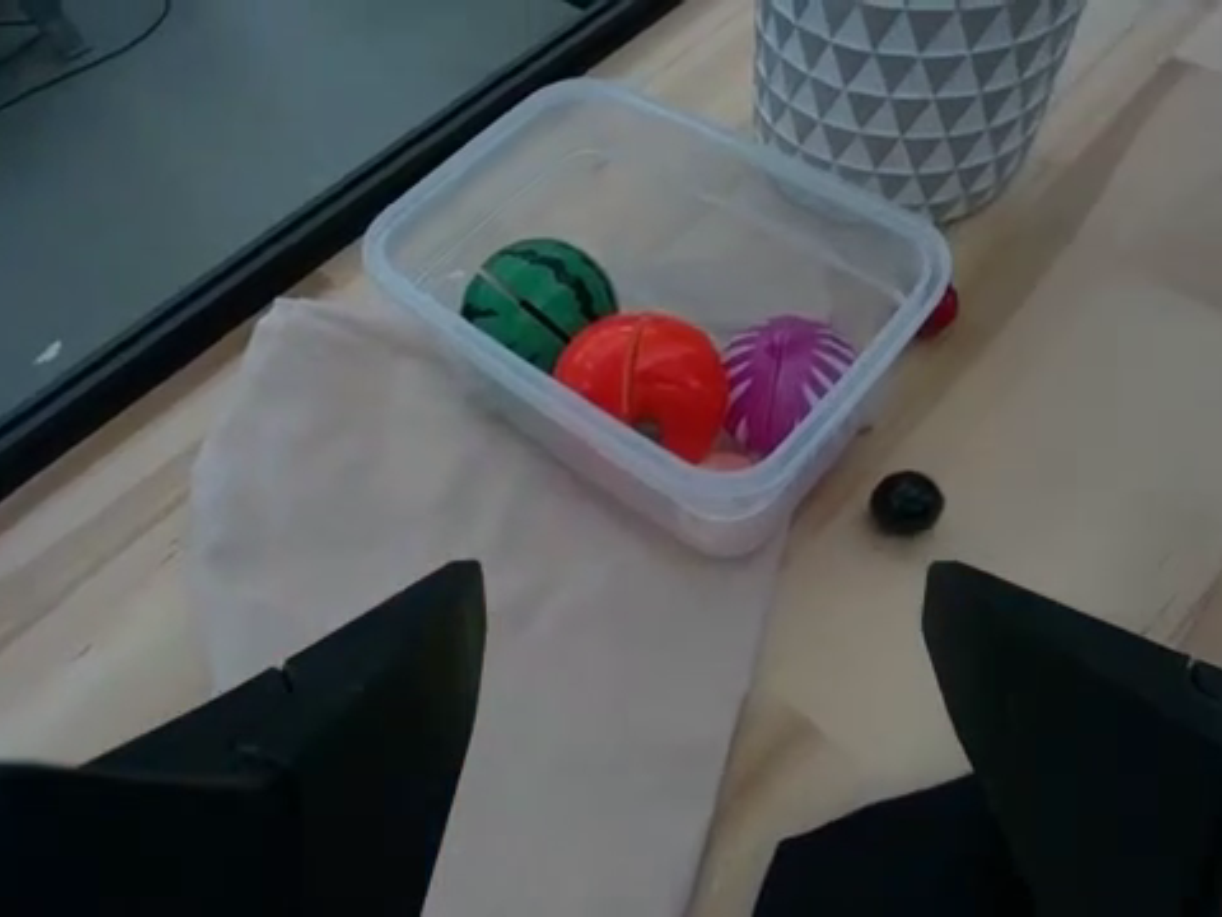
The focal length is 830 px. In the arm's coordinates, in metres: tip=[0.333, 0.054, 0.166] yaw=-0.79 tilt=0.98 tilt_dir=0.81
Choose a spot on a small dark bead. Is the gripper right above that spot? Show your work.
Small dark bead: pixel (910, 500)
Spot straight below the gripper: (701, 862)
Gap right in the image ~ 0.079 m
Gap up in the image ~ 0.111 m
Image right, in the arm's axes = (cos(yaw), sin(yaw)) = (cos(-0.79), sin(-0.79)) = (0.704, -0.710)
Image up, in the arm's axes = (-sin(yaw), cos(yaw)) = (0.710, 0.704)
Move = gap right * image right + gap up * image up = 0.079 * (0.704, -0.710) + 0.111 * (0.710, 0.704) = (0.134, 0.022) m
Target = tip + move = (0.333, 0.054) + (0.134, 0.022) = (0.467, 0.076) m
Distance to move = sqrt(0.134**2 + 0.022**2) = 0.136 m
Lined up (within 0.02 m)? 0.136 >= 0.02, so no
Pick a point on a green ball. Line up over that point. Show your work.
Green ball: pixel (535, 301)
Spot straight below the gripper: (701, 862)
Gap right in the image ~ -0.051 m
Gap up in the image ~ 0.173 m
Image right, in the arm's axes = (cos(yaw), sin(yaw)) = (cos(-0.79), sin(-0.79)) = (0.704, -0.710)
Image up, in the arm's axes = (-sin(yaw), cos(yaw)) = (0.710, 0.704)
Move = gap right * image right + gap up * image up = -0.051 * (0.704, -0.710) + 0.173 * (0.710, 0.704) = (0.087, 0.158) m
Target = tip + move = (0.333, 0.054) + (0.087, 0.158) = (0.420, 0.212) m
Distance to move = sqrt(0.087**2 + 0.158**2) = 0.180 m
Lined up to begin with (within 0.02 m)? 0.180 >= 0.02, so no
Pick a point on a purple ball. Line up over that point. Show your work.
Purple ball: pixel (785, 378)
Spot straight below the gripper: (701, 862)
Gap right in the image ~ 0.036 m
Gap up in the image ~ 0.142 m
Image right, in the arm's axes = (cos(yaw), sin(yaw)) = (cos(-0.79), sin(-0.79)) = (0.704, -0.710)
Image up, in the arm's axes = (-sin(yaw), cos(yaw)) = (0.710, 0.704)
Move = gap right * image right + gap up * image up = 0.036 * (0.704, -0.710) + 0.142 * (0.710, 0.704) = (0.126, 0.074) m
Target = tip + move = (0.333, 0.054) + (0.126, 0.074) = (0.459, 0.128) m
Distance to move = sqrt(0.126**2 + 0.074**2) = 0.146 m
Lined up to begin with (within 0.02 m)? 0.146 >= 0.02, so no
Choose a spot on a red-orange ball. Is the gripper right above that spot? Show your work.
Red-orange ball: pixel (642, 378)
Spot straight below the gripper: (701, 862)
Gap right in the image ~ -0.013 m
Gap up in the image ~ 0.129 m
Image right, in the arm's axes = (cos(yaw), sin(yaw)) = (cos(-0.79), sin(-0.79)) = (0.704, -0.710)
Image up, in the arm's axes = (-sin(yaw), cos(yaw)) = (0.710, 0.704)
Move = gap right * image right + gap up * image up = -0.013 * (0.704, -0.710) + 0.129 * (0.710, 0.704) = (0.082, 0.100) m
Target = tip + move = (0.333, 0.054) + (0.082, 0.100) = (0.415, 0.154) m
Distance to move = sqrt(0.082**2 + 0.100**2) = 0.129 m
Lined up (within 0.02 m)? 0.129 >= 0.02, so no
